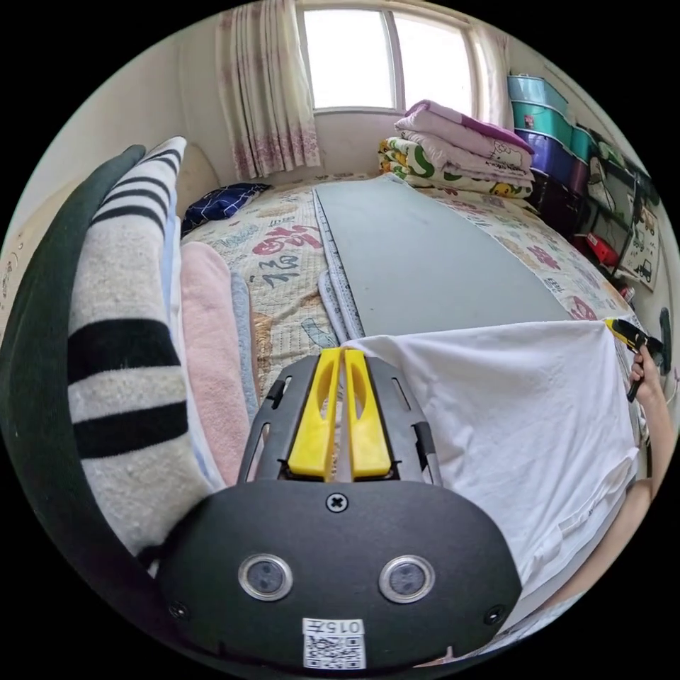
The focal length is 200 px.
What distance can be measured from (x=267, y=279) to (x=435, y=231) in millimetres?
526

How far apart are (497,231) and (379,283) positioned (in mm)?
693

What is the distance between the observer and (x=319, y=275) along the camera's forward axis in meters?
0.44

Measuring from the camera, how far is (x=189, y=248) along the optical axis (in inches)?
9.36

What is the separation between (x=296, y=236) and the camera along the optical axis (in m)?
0.58

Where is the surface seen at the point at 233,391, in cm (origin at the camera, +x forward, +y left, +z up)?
(17.7, 10.7, -4.4)

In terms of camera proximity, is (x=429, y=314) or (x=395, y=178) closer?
(x=429, y=314)

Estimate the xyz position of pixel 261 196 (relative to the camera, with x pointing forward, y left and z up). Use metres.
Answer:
(1.193, 0.613, 1.150)

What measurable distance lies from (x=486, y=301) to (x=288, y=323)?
400mm

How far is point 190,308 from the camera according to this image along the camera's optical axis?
0.637 ft

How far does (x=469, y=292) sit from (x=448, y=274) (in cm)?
6.6

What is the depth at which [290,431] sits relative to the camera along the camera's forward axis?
72 mm

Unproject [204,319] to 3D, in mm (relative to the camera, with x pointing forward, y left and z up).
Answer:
(196, 158, 32)

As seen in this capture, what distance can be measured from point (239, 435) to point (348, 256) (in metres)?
0.43

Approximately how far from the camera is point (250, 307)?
0.36m

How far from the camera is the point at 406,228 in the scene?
541 mm

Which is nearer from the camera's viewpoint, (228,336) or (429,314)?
(228,336)

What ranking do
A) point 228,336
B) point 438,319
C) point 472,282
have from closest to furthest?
1. point 228,336
2. point 438,319
3. point 472,282

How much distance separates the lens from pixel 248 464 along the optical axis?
61mm

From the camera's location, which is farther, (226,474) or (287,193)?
(287,193)

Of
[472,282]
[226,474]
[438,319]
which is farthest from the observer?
[472,282]

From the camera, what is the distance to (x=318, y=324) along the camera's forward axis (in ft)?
1.19

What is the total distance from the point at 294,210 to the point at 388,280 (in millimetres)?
720
